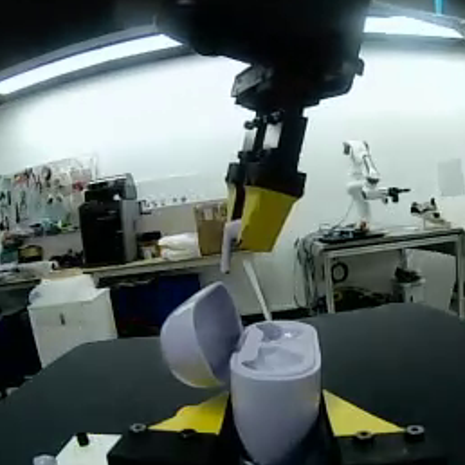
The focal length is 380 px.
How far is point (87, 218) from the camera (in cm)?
253.2
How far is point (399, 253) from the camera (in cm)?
318.0
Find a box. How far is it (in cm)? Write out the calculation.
Location: (209, 213)
Endpoints: (209, 202), (209, 255)
Apparent size = 255 - 202 = 53 px
True size: about 34.5 cm
Distance from the camera = focal length * true size / apparent size = 380 * 34.5 / 53 = 247.4 cm
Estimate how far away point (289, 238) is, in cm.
310.0
